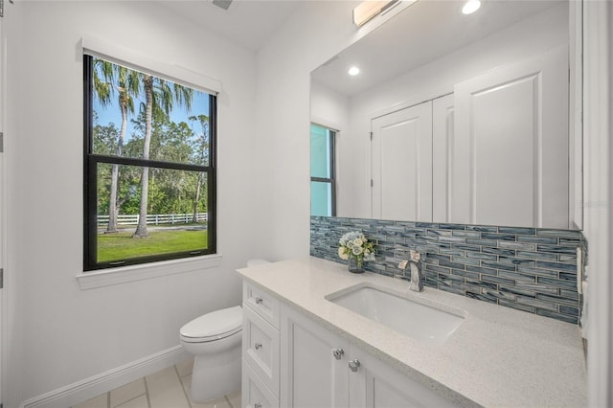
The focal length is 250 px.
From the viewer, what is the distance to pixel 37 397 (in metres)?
1.48

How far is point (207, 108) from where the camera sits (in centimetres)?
226

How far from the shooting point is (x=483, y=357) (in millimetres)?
664

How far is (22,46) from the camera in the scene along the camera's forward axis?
143 centimetres

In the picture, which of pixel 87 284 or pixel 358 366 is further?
pixel 87 284

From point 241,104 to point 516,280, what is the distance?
7.83ft

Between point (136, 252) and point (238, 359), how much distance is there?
1111 millimetres

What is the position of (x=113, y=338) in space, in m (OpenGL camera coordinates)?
(-1.36, -0.95, -1.75)

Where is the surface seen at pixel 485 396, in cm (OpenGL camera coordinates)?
(38, -41, -53)

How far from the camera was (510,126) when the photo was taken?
3.05ft

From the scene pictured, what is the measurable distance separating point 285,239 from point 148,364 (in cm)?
137

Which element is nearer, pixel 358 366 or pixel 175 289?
pixel 358 366

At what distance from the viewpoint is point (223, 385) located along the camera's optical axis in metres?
1.66

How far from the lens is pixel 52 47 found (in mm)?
1523

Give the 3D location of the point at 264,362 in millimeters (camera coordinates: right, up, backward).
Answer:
(-208, -792, -1235)

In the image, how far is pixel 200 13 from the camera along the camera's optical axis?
6.62 ft

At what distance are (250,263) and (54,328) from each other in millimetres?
1275

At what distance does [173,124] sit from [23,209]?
1.10 meters

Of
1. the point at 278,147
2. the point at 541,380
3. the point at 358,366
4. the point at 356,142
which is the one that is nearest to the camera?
the point at 541,380

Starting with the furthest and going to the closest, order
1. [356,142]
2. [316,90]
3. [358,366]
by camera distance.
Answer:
1. [316,90]
2. [356,142]
3. [358,366]

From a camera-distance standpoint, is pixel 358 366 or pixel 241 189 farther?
pixel 241 189

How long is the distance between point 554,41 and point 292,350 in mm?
1507

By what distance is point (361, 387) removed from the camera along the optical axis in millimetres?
775
